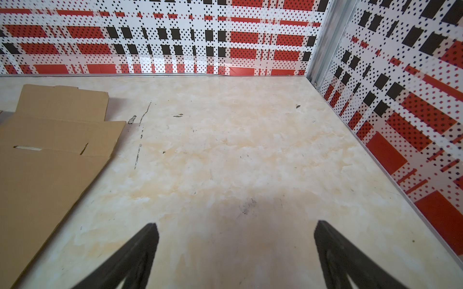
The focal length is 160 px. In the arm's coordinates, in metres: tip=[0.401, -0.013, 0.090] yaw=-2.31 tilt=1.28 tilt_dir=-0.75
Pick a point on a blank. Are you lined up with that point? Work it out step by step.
Blank: at (45, 162)
Spot straight below the gripper: (227, 266)
Error right in the image ≈ -0.241 m
Error up in the image ≈ 0.102 m
Image right, in the arm's axes = (cos(yaw), sin(yaw)) = (cos(-2.31), sin(-2.31)) = (-0.674, -0.739)
Image up, in the arm's axes = (-sin(yaw), cos(yaw)) = (0.739, -0.674)
Move = error right × image right + error up × image up = -0.241 × (-0.674, -0.739) + 0.102 × (0.739, -0.674) = (0.238, 0.109) m
Goal = tip + move = (0.401, -0.013) + (0.238, 0.109) = (0.639, 0.096) m
Length of the move = √(0.238² + 0.109²) = 0.262 m
Lined up (within 0.02 m)? 0.262 ≥ 0.02, so no
